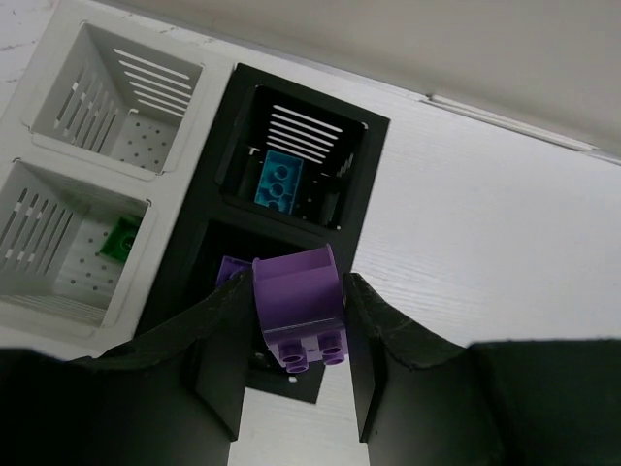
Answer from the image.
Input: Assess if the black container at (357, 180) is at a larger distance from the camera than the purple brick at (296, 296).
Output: yes
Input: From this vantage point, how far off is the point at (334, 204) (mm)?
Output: Estimated at 280 mm.
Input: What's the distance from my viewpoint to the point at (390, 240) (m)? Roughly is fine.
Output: It's 0.38 m away.
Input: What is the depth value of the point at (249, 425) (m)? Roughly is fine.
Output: 0.33 m from the camera.
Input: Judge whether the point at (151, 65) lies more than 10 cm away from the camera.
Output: yes
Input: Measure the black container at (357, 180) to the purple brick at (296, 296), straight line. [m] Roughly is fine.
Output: ~0.13 m
